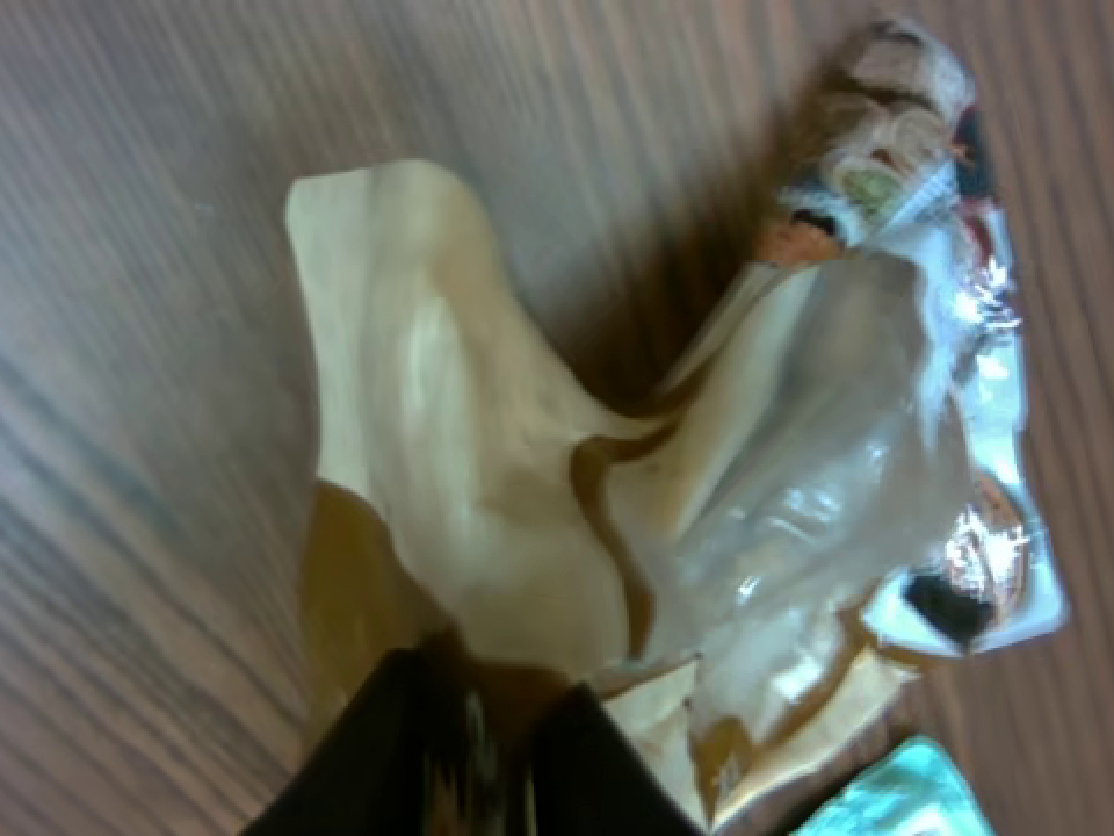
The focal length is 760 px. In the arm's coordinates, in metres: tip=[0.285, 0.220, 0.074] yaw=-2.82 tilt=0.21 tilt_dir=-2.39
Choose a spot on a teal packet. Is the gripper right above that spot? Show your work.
Teal packet: pixel (906, 800)
Where the gripper would land: (417, 449)
Offset right in the picture ≈ 0.139 m
Offset up in the picture ≈ -0.116 m
Picture right, in the arm's axes = (cos(yaw), sin(yaw)) = (cos(-2.82), sin(-2.82)) = (-0.949, -0.316)
Picture up, in the arm's axes = (-sin(yaw), cos(yaw)) = (0.316, -0.949)
Move = offset right * picture right + offset up * picture up = 0.139 * (-0.949, -0.316) + (-0.116) * (0.316, -0.949) = (-0.169, 0.066) m
New position = tip + move = (0.285, 0.220) + (-0.169, 0.066) = (0.116, 0.286) m
Length of the move = sqrt((-0.169)^2 + 0.066^2) = 0.181 m
Lined up (within 0.02 m)? 0.181 >= 0.02, so no
